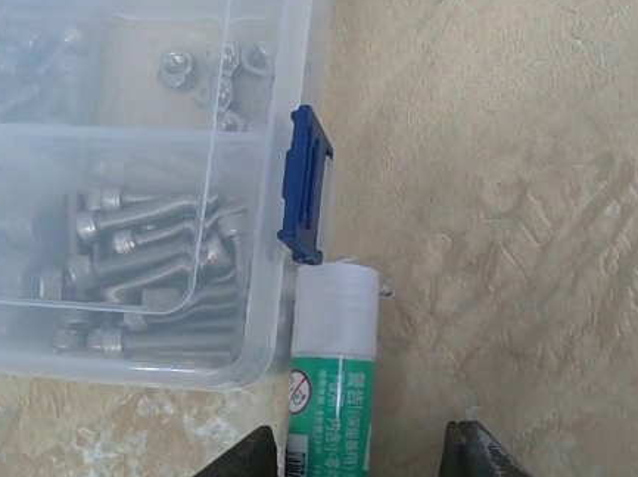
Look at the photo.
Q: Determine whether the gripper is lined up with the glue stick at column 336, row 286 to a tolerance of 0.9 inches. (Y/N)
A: N.
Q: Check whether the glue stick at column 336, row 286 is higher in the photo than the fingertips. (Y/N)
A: Y.
